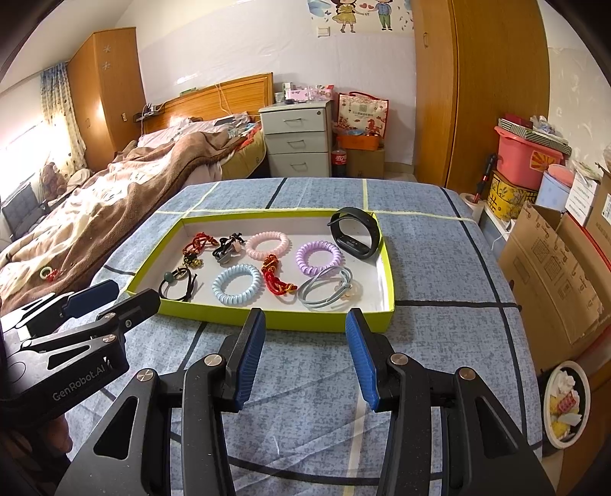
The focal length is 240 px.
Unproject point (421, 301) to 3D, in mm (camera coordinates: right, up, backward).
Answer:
(117, -45, -210)

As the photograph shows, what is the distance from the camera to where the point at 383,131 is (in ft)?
4.545

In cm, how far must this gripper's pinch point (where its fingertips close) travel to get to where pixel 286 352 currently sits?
7.6

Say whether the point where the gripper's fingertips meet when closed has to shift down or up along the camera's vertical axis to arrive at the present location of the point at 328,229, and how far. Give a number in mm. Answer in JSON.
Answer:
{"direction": "up", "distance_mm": 71}

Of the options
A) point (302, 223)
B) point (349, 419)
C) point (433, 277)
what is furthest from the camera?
point (302, 223)

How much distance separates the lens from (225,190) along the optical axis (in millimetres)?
442

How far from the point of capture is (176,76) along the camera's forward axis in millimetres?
1443

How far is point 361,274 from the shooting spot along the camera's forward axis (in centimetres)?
24.6

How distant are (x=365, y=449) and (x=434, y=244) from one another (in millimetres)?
247

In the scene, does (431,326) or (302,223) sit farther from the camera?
(302,223)

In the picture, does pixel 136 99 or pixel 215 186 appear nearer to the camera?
pixel 215 186

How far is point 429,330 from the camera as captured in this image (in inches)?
7.28

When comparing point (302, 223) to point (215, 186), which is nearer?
point (302, 223)

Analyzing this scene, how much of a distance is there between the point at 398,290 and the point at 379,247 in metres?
0.051

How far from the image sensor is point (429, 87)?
905 mm

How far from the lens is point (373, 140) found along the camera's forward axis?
1.405 m

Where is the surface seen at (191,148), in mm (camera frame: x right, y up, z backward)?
(-469, 452, -831)

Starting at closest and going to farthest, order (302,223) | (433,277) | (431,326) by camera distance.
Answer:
(431,326) < (433,277) < (302,223)

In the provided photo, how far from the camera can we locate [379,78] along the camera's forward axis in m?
1.251

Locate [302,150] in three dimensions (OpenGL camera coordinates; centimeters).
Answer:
(-0.8, 63.8, -132.1)

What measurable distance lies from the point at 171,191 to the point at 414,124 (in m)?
1.651

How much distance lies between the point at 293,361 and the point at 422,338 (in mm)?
115

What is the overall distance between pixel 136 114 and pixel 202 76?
0.803 meters

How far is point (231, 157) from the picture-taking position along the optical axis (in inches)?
42.29

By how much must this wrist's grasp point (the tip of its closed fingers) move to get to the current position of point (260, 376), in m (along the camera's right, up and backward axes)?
(-0.036, -0.061, -0.042)

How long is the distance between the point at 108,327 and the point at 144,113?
8.188ft

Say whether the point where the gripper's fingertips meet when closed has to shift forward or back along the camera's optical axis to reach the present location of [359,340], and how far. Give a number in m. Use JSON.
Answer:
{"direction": "back", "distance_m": 0.038}
